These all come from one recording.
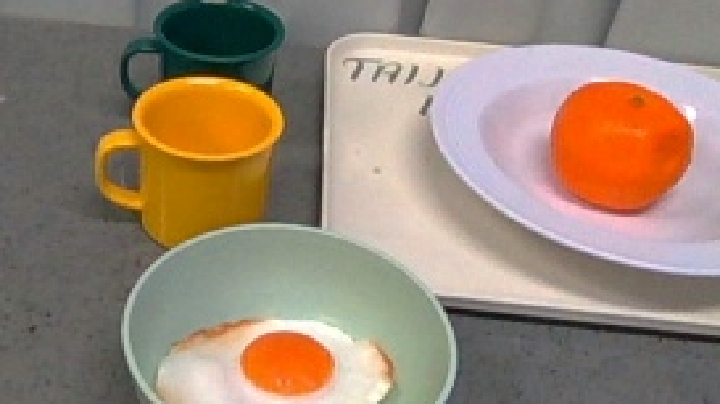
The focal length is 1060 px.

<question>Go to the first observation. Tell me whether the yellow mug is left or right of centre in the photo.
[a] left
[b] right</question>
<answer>[a] left</answer>
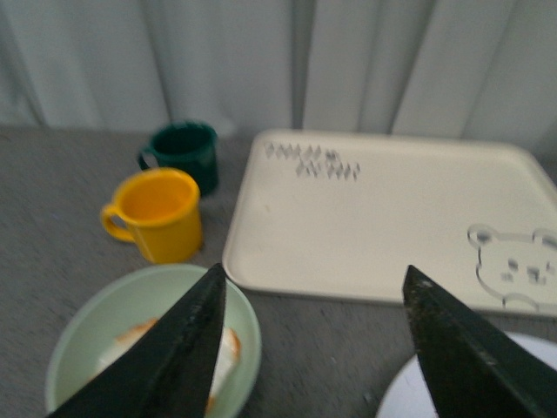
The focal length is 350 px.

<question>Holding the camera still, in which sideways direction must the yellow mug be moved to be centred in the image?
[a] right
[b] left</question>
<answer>[a] right</answer>
